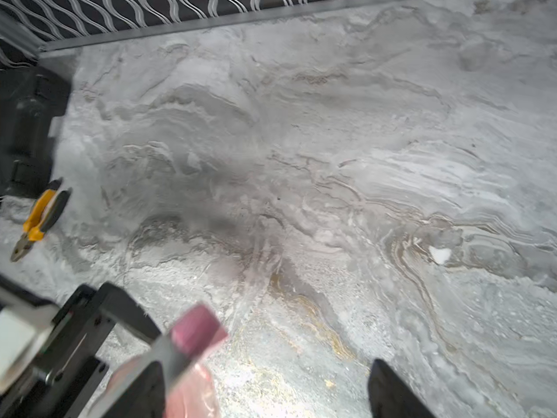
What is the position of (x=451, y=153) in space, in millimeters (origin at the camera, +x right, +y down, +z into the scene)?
(201, -60, 350)

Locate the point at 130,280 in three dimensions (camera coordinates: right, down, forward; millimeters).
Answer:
(-239, 108, 463)

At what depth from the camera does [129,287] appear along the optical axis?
18.14 inches

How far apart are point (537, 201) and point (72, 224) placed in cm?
68.2

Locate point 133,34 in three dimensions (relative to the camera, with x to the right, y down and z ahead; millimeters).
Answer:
(-285, -316, 564)

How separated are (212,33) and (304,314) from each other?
1.458ft

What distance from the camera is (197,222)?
442 mm

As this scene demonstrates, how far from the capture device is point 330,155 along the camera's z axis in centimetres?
39.6

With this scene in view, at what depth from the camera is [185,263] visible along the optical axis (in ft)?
1.431

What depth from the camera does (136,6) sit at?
1.767ft

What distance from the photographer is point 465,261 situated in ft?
1.070

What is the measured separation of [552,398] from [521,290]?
9.3 centimetres

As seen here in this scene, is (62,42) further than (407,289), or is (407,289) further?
(62,42)

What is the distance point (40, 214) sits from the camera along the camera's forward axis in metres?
0.542

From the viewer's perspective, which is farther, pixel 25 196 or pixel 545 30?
pixel 25 196

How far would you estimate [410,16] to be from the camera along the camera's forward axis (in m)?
0.395

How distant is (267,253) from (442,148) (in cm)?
24.7

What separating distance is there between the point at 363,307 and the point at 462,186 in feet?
0.560

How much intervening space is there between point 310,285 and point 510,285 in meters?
0.208

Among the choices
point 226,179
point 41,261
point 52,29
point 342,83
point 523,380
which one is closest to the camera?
point 523,380

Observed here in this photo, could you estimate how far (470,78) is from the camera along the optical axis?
0.358m

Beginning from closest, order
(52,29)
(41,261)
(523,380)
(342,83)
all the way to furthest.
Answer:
1. (523,380)
2. (342,83)
3. (41,261)
4. (52,29)

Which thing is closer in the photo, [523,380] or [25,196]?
[523,380]
